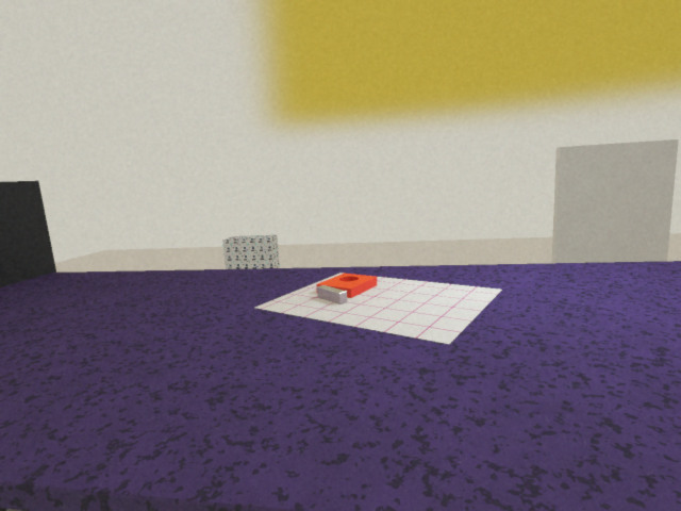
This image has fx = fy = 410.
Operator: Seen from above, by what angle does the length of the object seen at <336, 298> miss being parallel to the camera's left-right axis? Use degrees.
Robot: 51°
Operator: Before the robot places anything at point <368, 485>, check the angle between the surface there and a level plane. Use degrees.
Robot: 0°
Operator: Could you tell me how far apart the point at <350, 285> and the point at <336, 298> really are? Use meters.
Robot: 0.07m
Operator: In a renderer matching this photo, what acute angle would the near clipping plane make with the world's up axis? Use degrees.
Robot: 11°
